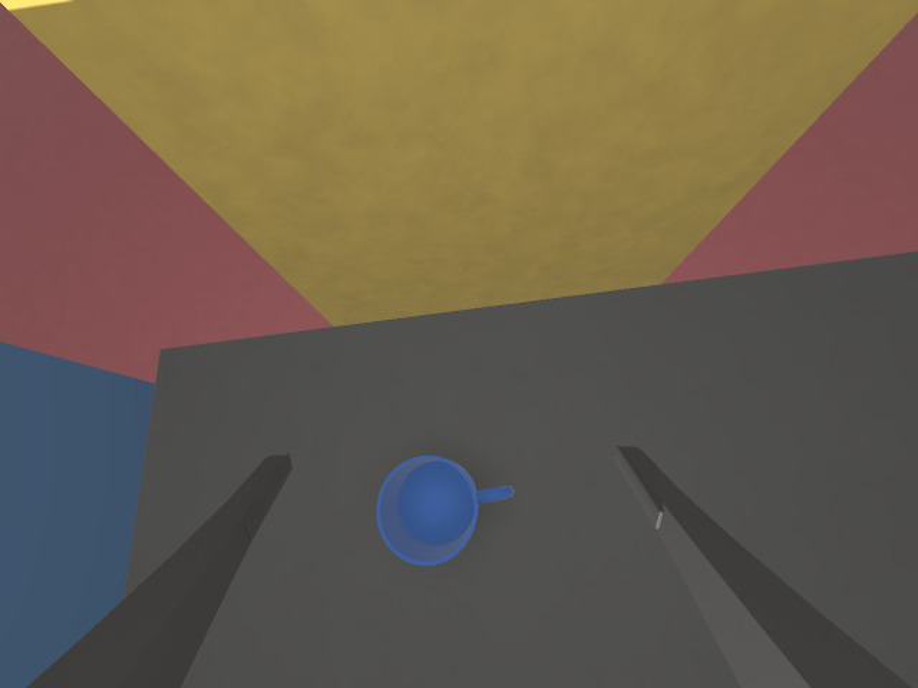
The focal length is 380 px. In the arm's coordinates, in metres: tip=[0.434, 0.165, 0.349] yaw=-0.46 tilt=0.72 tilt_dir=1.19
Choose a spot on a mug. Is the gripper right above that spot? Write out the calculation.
Mug: pixel (431, 509)
Where the gripper would land, going straight down: (476, 468)
Offset right in the image: about -0.051 m
Offset up in the image: about -0.041 m
Image right, in the arm's axes = (cos(yaw), sin(yaw)) = (cos(-0.46), sin(-0.46)) = (0.896, -0.444)
Image up, in the arm's axes = (-sin(yaw), cos(yaw)) = (0.444, 0.896)
Move = offset right * image right + offset up * image up = -0.051 * (0.896, -0.444) + (-0.041) * (0.444, 0.896) = (-0.064, -0.014) m
Target = tip + move = (0.434, 0.165) + (-0.064, -0.014) = (0.370, 0.151) m
Distance to move = sqrt((-0.064)^2 + (-0.014)^2) = 0.066 m
Lined up (within 0.02 m)? 0.066 >= 0.02, so no
